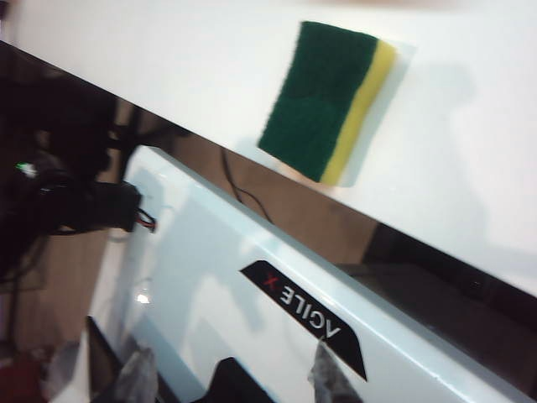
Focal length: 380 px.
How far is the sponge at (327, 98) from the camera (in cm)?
25.4
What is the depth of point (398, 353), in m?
0.260
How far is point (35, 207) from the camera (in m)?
0.408
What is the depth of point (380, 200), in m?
0.267
